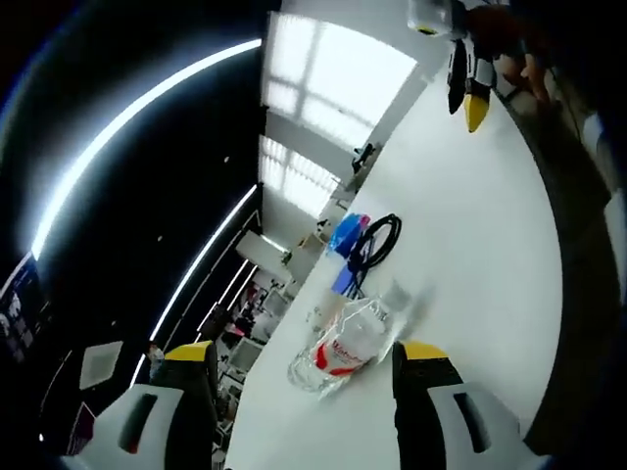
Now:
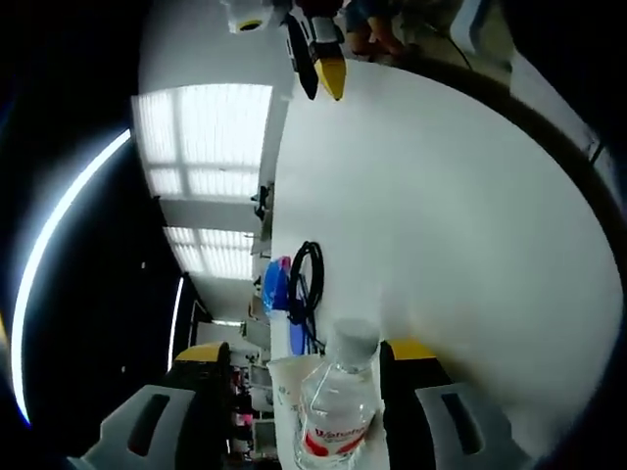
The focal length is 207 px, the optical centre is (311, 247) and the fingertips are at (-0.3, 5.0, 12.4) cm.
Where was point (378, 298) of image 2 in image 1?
[425, 280]
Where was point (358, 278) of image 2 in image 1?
[418, 261]
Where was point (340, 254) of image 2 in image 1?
[415, 237]
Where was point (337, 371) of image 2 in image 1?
[370, 311]
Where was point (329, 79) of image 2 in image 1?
[475, 110]
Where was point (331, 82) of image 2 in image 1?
[472, 115]
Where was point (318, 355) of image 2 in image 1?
[356, 300]
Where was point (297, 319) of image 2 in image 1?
[351, 268]
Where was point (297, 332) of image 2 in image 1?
[346, 277]
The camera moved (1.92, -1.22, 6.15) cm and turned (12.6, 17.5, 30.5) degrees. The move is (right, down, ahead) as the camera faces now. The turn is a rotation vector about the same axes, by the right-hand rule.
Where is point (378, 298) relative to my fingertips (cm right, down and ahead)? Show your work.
Match in image 1: (425, 280)
Lens distortion: too large to triangulate
Depth ≈ 15.7 cm
Right of the camera ≈ 5.4 cm
Down from the camera ≈ 4.1 cm
Offset = (right, down, depth) - fingertips = (5.4, 4.1, 15.7) - (-0.3, 5.0, 12.4) = (5.7, -0.9, 3.3) cm
Is that point where the fingertips would close? no
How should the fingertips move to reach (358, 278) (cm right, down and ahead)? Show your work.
Match in image 1: (418, 261)
Lens distortion: too large to triangulate
Depth ≈ 19.6 cm
Right of the camera ≈ 4.6 cm
Down from the camera ≈ 3.0 cm
Offset = (right, down, depth) - fingertips = (4.6, 3.0, 19.6) - (-0.3, 5.0, 12.4) = (4.9, -2.0, 7.2) cm
Is that point where the fingertips would close? no
